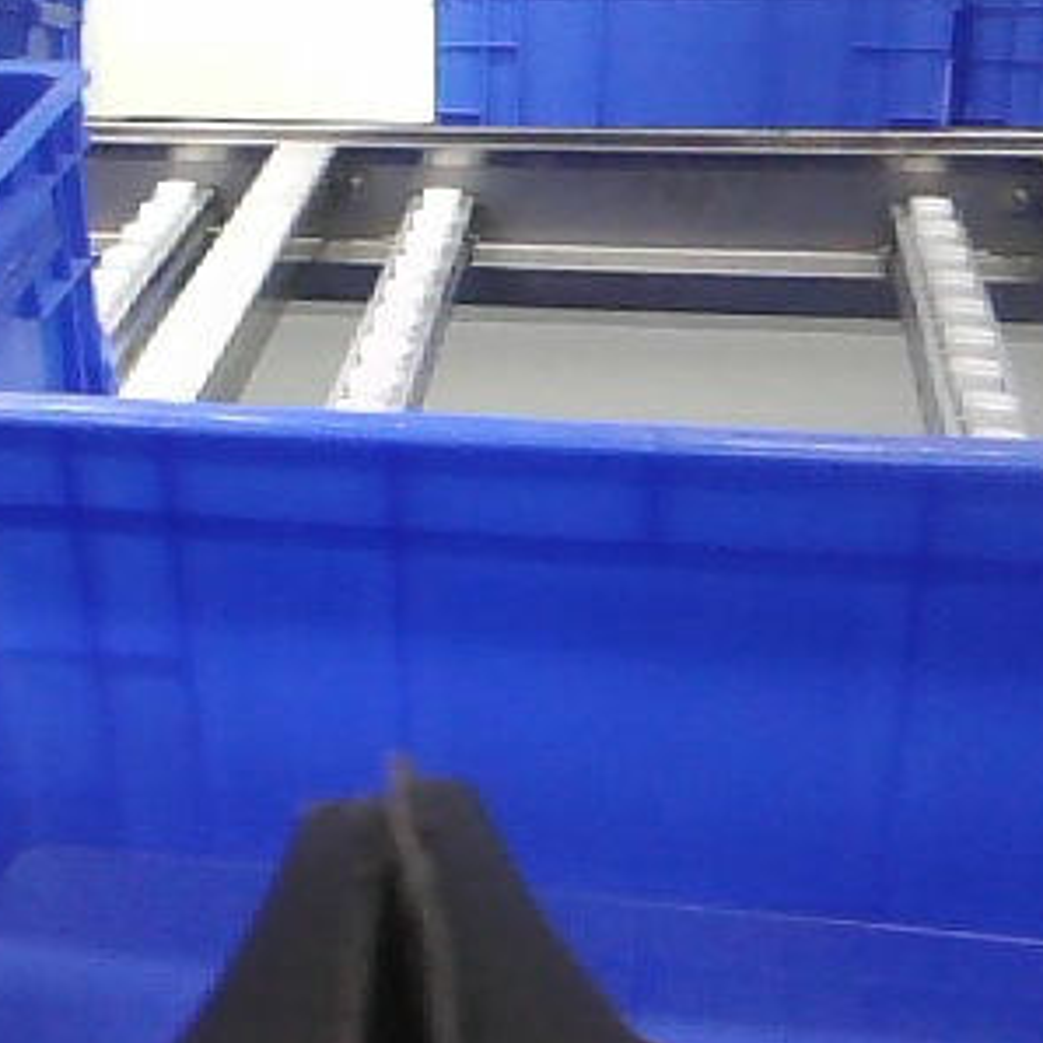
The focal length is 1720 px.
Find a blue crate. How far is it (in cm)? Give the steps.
Location: (558, 36)
Opposite edges: (439, 36), (950, 36)
Apparent size = 950 − 439 = 511 px
Real size ≈ 41.9 cm
Distance from the camera = focal length × real size / apparent size = 1720 × 41.9 / 511 = 141.0 cm
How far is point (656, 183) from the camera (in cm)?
110.5
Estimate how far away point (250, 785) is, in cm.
52.9
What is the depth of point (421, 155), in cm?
112.4
